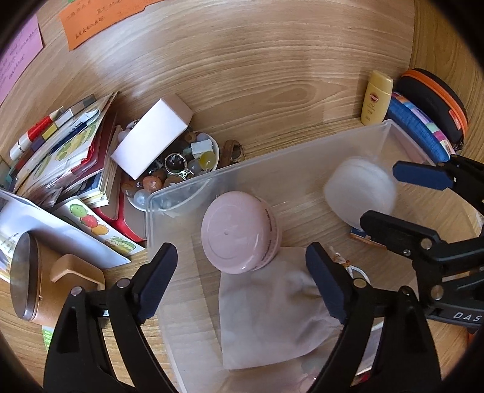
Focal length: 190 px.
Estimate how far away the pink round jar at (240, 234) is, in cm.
13.5
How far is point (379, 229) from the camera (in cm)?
8.7
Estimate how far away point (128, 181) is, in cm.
16.1
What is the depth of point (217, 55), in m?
0.156
